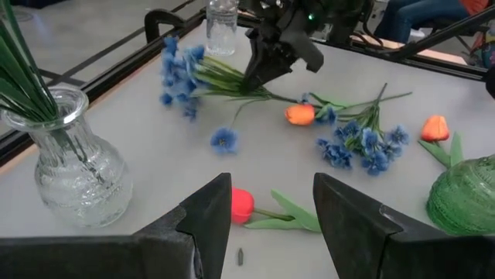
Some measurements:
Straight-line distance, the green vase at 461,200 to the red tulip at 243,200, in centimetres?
about 23.1 cm
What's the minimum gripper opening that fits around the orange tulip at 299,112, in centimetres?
about 3.1 cm
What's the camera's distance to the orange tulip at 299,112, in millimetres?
about 385 mm
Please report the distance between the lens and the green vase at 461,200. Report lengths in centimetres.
about 26.3 cm
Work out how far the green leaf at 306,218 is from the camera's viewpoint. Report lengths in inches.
about 10.6 in
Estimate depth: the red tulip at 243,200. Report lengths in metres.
about 0.265 m
